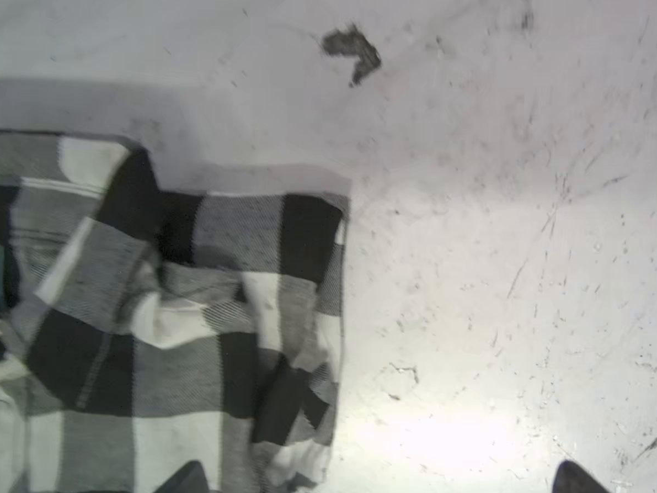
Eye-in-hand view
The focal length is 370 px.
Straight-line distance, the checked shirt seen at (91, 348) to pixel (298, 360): 8.9cm.
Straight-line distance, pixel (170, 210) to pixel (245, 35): 9.5cm.
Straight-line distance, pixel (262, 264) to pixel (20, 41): 18.6cm.
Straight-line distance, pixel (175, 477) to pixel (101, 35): 22.8cm.
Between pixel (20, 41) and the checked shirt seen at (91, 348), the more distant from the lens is pixel (20, 41).
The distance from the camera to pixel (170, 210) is 20.2cm.
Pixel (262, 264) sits 18.4cm from the camera.
